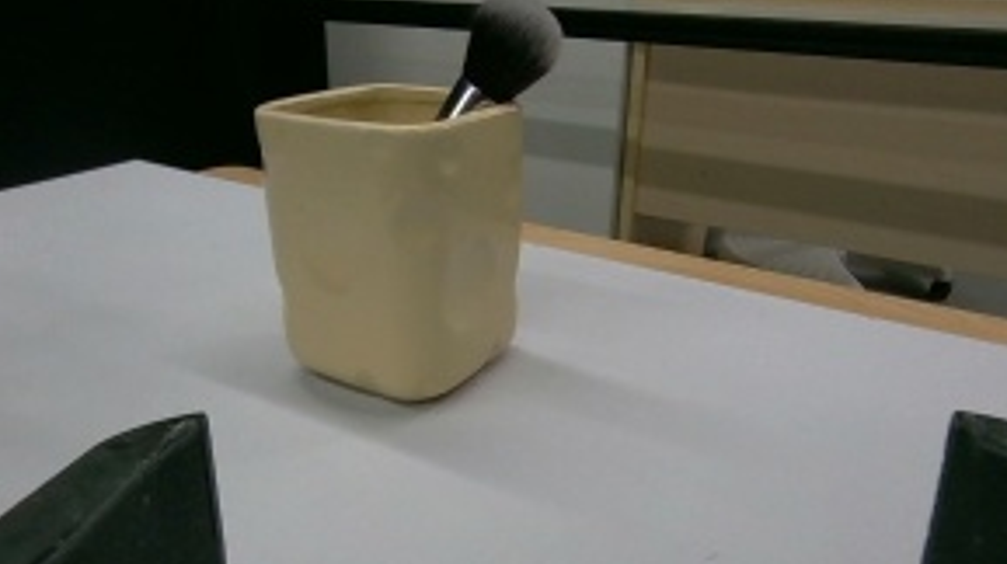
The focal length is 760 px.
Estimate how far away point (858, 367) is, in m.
0.346
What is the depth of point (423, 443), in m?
0.288
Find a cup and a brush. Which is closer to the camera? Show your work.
Cup: at (391, 193), depth ≈ 26.0 cm
Brush: at (510, 53), depth ≈ 28.7 cm
Comparison: 26.0 < 28.7
Closer: cup
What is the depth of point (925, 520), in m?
0.253
